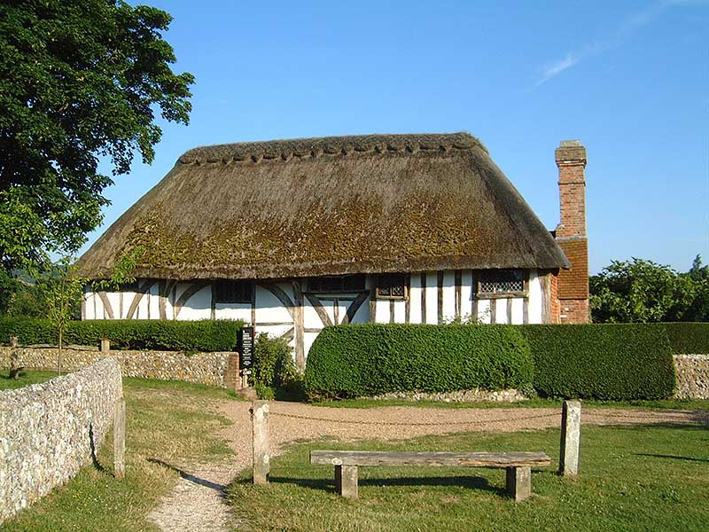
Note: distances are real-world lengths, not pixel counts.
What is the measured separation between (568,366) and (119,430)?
11.5 meters

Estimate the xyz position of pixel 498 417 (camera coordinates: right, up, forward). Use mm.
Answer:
(2969, -3115, 15234)

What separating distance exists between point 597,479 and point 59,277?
11554mm

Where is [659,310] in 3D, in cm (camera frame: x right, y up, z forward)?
(986, -144, 2386)

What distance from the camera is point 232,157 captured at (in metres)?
24.9

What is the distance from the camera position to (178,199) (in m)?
23.7

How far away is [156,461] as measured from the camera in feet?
33.3

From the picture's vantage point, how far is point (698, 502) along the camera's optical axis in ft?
26.0

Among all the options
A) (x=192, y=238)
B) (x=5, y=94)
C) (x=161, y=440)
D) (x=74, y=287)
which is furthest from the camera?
(x=192, y=238)

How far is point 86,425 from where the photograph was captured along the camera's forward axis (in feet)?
30.3

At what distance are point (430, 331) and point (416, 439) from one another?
487cm

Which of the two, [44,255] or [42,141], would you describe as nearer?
[44,255]

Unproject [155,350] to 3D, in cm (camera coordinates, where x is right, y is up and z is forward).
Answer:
(-532, -226, 1975)

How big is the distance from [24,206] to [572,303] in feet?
47.4

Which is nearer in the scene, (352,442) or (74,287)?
(352,442)

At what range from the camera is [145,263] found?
69.1 ft

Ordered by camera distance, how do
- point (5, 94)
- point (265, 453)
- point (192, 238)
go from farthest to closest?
point (192, 238)
point (5, 94)
point (265, 453)

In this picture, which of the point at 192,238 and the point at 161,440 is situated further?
the point at 192,238

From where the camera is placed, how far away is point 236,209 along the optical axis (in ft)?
73.8

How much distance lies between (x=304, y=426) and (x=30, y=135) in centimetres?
1048

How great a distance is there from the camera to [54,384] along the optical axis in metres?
8.21

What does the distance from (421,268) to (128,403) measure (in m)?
7.99

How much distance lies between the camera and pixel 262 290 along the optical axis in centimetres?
2088
